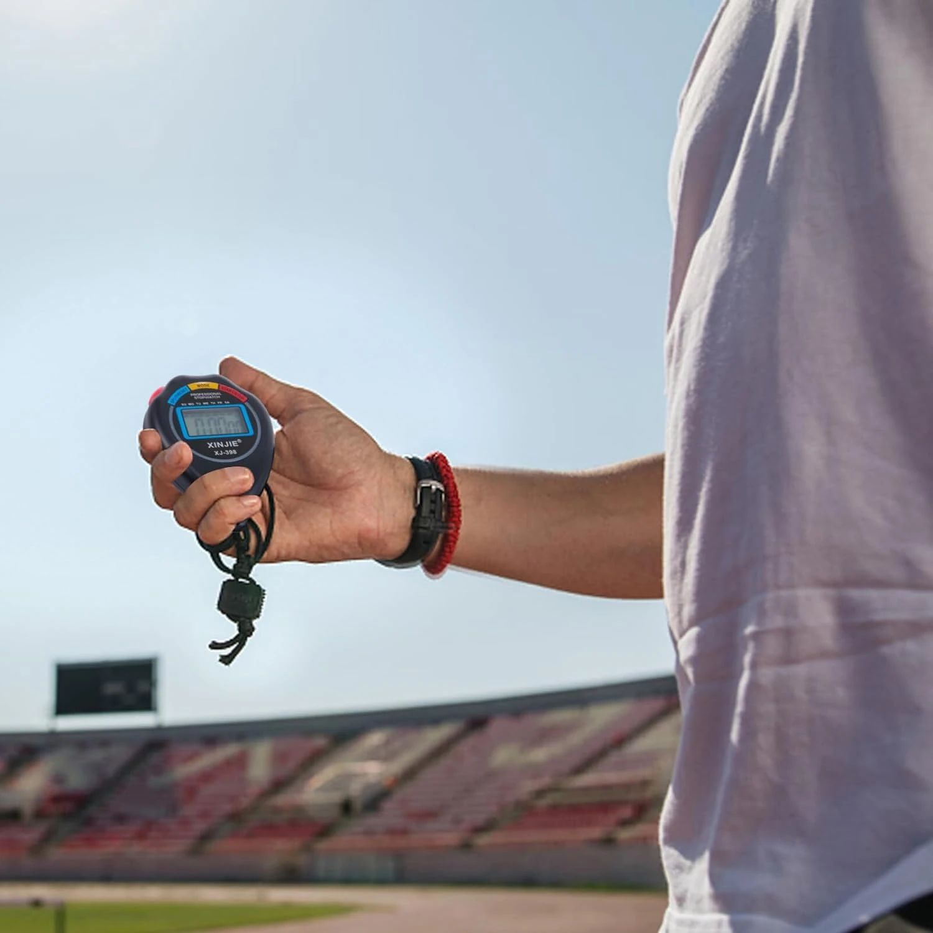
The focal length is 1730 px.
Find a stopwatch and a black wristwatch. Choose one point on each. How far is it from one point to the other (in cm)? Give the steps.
Stopwatch: pixel (213, 449), depth ≈ 100.3 cm
Black wristwatch: pixel (423, 515), depth ≈ 96.4 cm
Difference across the image ≈ 12.8 cm
Depth difference = 100.3 - 96.4 = 3.9 cm
Straight-line distance = √(difference across the image² + depth difference²) = √(12.8² + 3.9²) = 13.4 cm
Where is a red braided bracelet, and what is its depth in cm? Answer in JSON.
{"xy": [451, 517], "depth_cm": 96.8}
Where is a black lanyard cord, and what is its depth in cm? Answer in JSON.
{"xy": [242, 583], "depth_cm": 93.9}
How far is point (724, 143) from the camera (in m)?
0.74
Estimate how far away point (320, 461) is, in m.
0.97
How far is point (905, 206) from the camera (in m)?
0.68
